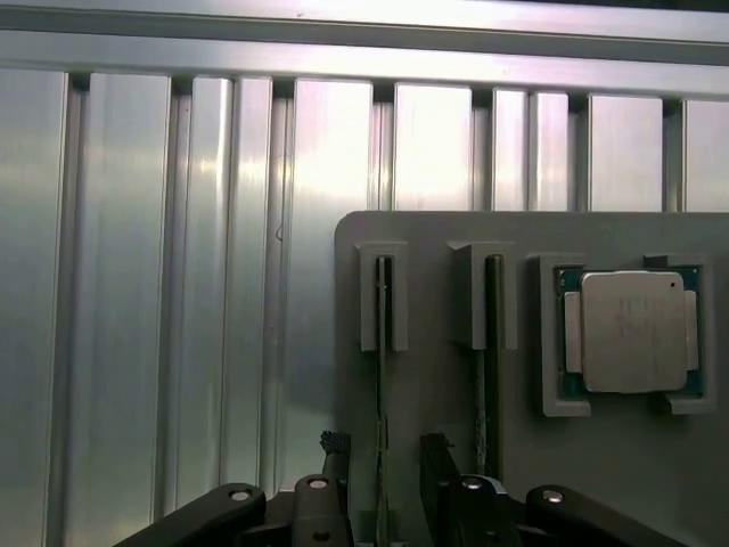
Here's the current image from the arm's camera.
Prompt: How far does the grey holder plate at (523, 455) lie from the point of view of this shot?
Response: 16.7 centimeters

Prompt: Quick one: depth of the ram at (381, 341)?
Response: 14.3 centimeters

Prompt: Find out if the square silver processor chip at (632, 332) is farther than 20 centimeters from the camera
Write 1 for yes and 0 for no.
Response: 0

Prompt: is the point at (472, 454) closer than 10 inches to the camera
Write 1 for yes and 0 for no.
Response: 1

